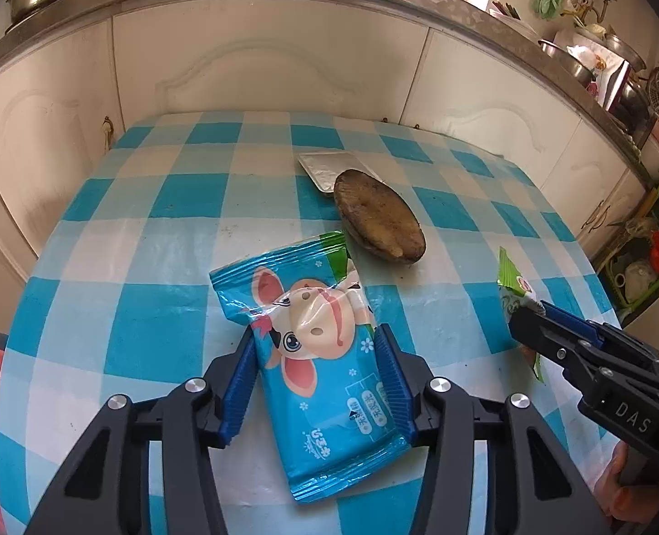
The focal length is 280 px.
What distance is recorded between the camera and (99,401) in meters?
0.09

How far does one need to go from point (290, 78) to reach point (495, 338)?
1.143 ft

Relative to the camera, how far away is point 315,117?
32.0 centimetres

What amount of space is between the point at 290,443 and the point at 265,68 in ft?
1.19

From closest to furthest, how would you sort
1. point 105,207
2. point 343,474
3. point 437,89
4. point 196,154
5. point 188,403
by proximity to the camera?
point 188,403, point 343,474, point 105,207, point 196,154, point 437,89

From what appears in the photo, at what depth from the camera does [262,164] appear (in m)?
0.23

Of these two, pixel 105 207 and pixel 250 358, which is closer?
pixel 250 358

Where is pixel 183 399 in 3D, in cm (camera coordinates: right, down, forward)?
(-4.2, 3.9, 6.7)

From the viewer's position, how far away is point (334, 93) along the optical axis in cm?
31.1

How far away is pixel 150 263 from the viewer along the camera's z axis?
14.5cm

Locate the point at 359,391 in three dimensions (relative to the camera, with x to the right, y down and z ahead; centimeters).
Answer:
(1.3, 5.3, 11.0)

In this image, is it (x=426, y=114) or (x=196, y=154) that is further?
(x=426, y=114)

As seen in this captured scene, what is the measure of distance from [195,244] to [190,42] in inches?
10.62

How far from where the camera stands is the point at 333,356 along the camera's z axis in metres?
0.12

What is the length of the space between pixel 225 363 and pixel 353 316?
61 mm

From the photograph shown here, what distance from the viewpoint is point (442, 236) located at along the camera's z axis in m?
0.21

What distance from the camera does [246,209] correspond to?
0.622 ft

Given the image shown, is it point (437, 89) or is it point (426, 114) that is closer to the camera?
point (437, 89)

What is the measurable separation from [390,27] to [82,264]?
1.287 ft

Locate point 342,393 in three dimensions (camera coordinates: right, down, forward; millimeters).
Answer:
(6, 52, 108)

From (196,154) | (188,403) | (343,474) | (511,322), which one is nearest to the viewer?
(188,403)

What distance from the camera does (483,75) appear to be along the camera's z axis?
11.43 inches

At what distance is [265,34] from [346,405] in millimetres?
359
